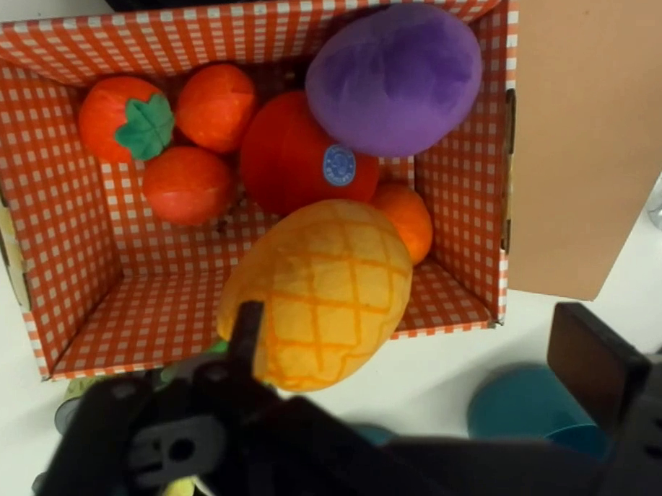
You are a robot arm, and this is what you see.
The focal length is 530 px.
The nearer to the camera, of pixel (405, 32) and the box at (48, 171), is pixel (405, 32).
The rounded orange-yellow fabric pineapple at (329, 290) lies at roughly 227 millimeters from the camera.
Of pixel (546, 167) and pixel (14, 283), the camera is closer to pixel (14, 283).
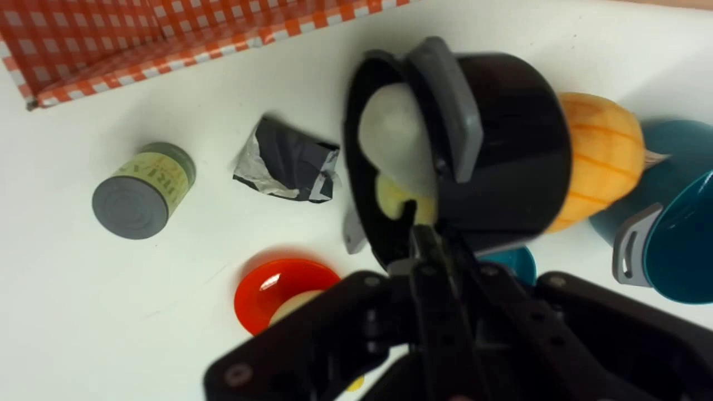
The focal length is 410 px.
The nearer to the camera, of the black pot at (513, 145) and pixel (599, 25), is the black pot at (513, 145).
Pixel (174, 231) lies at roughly 323 millimeters from the camera.
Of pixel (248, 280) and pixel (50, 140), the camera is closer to pixel (50, 140).
